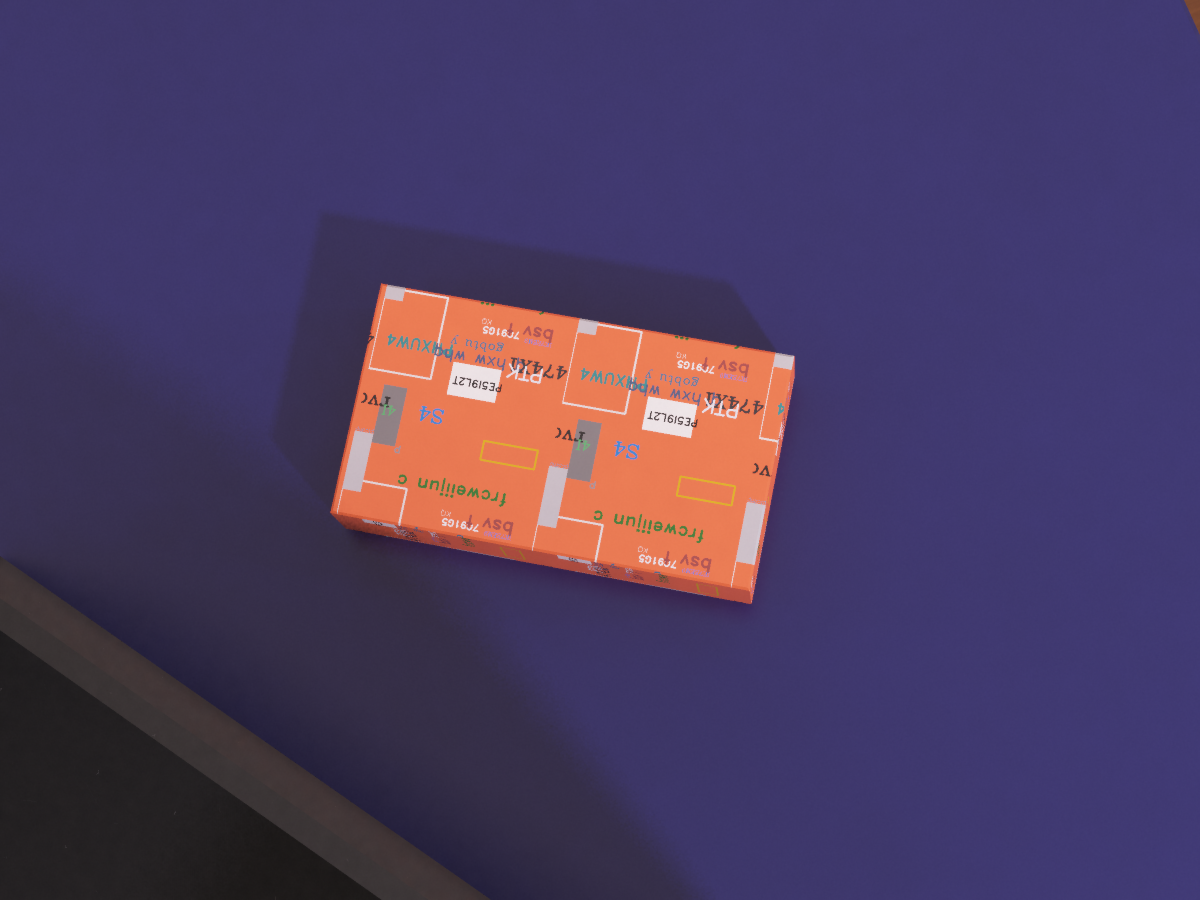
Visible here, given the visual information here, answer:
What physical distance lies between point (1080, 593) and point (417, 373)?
0.764 feet

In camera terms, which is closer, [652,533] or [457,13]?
[652,533]

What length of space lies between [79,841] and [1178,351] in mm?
406

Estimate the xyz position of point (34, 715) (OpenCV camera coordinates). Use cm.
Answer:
(-19.2, 9.0, 87.9)

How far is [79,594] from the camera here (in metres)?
0.891

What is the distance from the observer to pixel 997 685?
2.823 feet

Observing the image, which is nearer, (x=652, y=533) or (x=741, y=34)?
(x=652, y=533)

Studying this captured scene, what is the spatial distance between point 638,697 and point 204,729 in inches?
7.99

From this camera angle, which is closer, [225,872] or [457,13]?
[225,872]

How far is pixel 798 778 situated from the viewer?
0.859 meters

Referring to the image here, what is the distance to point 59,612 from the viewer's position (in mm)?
793

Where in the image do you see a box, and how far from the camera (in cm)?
(565,442), 85.6 cm

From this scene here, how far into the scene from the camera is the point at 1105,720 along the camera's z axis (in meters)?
0.855

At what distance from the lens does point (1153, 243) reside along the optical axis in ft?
2.910

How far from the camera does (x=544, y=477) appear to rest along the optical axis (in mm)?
854

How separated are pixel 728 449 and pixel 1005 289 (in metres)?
0.117

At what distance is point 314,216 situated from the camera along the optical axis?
2.992 feet

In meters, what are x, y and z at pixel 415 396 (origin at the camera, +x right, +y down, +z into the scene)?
(-0.061, -0.018, 0.863)
